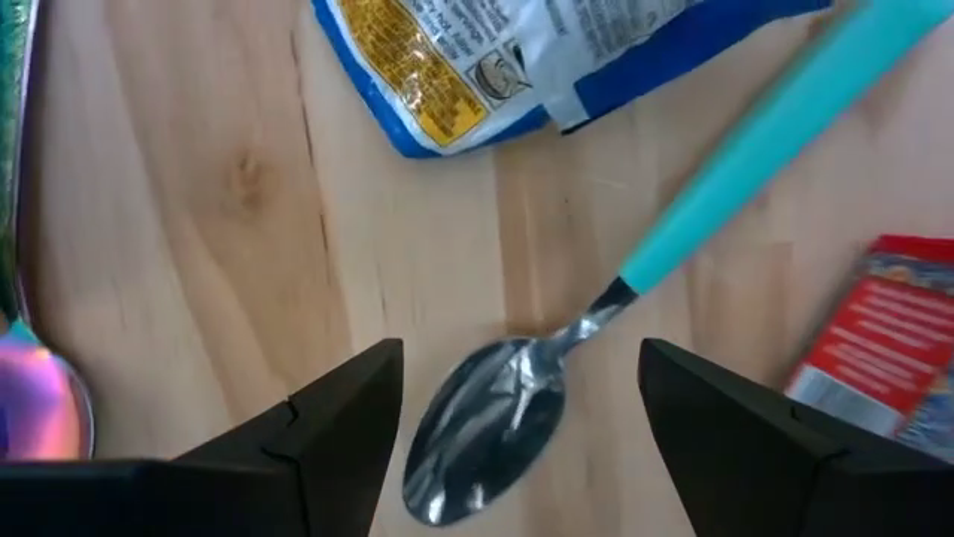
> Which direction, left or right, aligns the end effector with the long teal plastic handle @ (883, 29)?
right
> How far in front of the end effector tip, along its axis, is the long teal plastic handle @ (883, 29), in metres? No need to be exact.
0.03 m
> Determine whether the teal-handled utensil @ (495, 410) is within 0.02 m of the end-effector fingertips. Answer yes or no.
no
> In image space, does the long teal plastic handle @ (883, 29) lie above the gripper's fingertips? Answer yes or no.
yes
